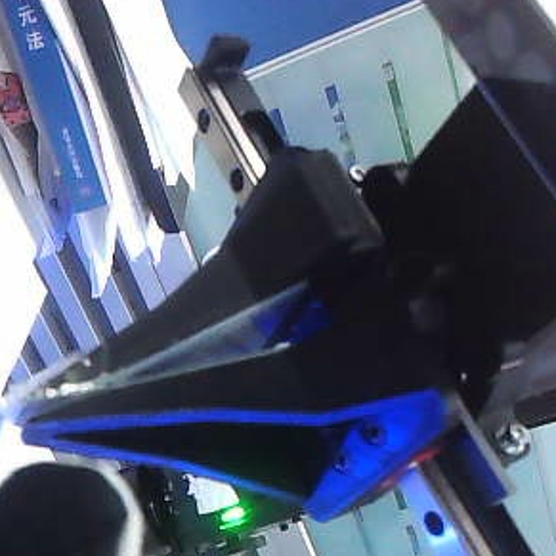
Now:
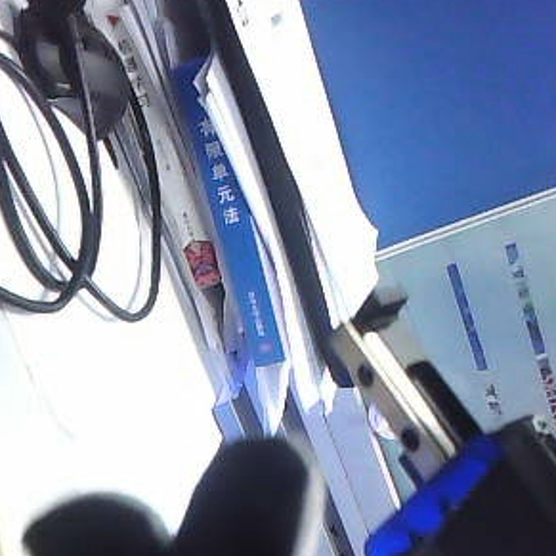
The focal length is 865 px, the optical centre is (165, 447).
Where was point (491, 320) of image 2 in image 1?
hidden
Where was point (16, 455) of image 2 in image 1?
out of view
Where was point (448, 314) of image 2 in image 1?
hidden
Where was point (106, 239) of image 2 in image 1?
out of view
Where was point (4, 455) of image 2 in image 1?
out of view
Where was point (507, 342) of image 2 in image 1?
hidden
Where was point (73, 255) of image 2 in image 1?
out of view
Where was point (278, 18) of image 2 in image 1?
out of view
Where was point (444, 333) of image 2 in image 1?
hidden
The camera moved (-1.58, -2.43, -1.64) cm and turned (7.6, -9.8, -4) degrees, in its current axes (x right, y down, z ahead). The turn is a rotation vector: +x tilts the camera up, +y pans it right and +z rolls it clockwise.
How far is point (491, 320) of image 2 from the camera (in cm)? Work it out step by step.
Match in image 1: hidden, so can't triangulate
Estimated depth ≈ 98.5 cm
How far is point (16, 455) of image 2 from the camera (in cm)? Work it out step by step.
Match in image 1: out of view, so can't triangulate
Estimated depth ≈ 41.1 cm
